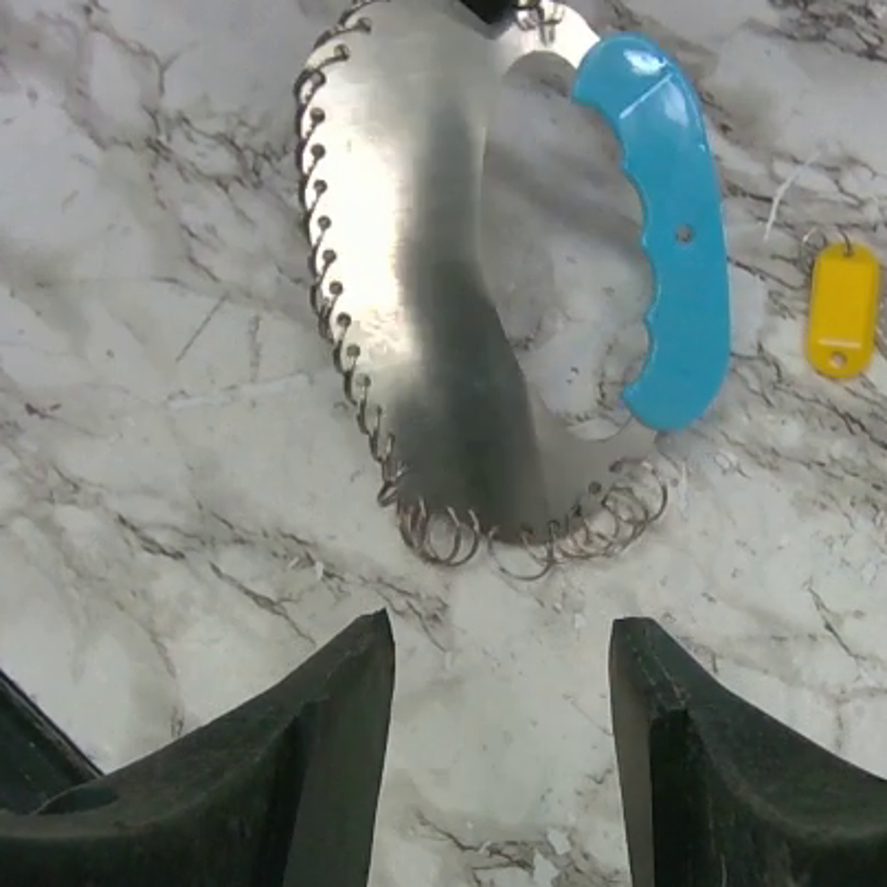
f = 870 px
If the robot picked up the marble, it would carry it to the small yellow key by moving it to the right in the frame.
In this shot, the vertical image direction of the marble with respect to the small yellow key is down.
